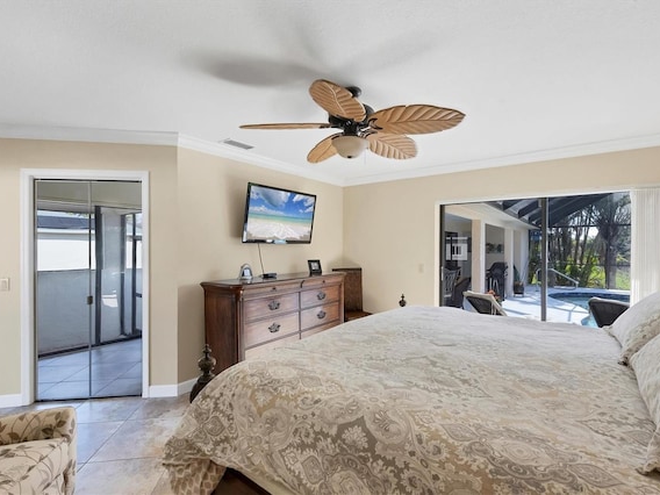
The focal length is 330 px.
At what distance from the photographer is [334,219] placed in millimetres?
4989

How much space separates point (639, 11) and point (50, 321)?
4.76 m

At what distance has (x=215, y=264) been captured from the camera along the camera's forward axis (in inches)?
138

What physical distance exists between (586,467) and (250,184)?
3.32m

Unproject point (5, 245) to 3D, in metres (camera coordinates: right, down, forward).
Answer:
(-2.81, -0.02, 2.95)

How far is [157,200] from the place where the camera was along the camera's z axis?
3139mm

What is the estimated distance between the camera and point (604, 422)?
1000mm

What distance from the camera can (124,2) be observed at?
4.66 feet

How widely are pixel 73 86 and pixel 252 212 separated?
1796 millimetres

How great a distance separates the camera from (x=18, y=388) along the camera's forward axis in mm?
2997

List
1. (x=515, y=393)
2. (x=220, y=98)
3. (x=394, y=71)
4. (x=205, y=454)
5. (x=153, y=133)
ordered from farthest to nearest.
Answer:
(x=153, y=133), (x=220, y=98), (x=394, y=71), (x=205, y=454), (x=515, y=393)

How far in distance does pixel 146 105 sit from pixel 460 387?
269cm

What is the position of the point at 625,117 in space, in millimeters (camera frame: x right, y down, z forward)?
(2326, -1018, 2512)

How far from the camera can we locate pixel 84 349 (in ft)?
11.0

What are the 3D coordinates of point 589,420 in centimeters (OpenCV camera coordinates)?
(82, 54, 101)

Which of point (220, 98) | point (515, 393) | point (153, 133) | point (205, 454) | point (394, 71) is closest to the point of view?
point (515, 393)

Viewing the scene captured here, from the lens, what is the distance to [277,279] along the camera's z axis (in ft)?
11.5

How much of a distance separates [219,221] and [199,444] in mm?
2445

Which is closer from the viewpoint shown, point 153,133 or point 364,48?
point 364,48

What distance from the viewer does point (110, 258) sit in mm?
3339

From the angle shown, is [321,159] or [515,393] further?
[321,159]

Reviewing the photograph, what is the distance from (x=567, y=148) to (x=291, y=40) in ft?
10.1
